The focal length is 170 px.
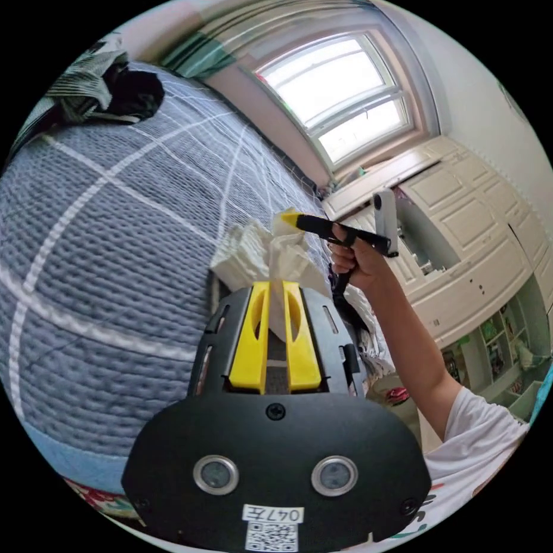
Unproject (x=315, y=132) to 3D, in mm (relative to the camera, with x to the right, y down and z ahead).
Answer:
(399, -1507, 1339)

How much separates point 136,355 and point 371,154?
2.46 metres

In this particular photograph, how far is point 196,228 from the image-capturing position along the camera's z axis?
20.4 cm

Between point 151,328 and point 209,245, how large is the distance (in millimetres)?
135

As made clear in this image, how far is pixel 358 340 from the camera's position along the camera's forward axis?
2.188 feet

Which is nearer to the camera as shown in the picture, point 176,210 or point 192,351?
point 192,351

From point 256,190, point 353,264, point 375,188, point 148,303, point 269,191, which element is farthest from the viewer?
point 375,188

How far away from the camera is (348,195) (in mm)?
1582

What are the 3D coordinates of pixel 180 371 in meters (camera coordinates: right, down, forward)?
(-0.077, 0.076, 0.108)

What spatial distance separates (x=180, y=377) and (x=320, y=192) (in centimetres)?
210.9

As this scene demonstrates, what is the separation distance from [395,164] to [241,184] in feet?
6.32

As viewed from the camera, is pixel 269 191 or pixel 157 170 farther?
pixel 269 191

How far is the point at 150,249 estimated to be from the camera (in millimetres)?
132

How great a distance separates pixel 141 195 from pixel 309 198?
1.67 metres

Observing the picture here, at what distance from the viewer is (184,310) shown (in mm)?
140

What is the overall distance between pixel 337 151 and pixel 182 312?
2.35 m

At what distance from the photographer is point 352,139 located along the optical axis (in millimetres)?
1500

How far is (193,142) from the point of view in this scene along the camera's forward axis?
0.29m

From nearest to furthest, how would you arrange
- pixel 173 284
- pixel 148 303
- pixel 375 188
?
pixel 148 303
pixel 173 284
pixel 375 188

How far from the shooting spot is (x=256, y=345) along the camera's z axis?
0.247 feet

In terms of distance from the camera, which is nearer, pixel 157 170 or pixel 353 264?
pixel 157 170

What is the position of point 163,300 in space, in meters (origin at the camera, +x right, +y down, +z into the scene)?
(-0.098, 0.021, 0.126)

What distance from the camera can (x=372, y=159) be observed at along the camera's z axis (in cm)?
153.6
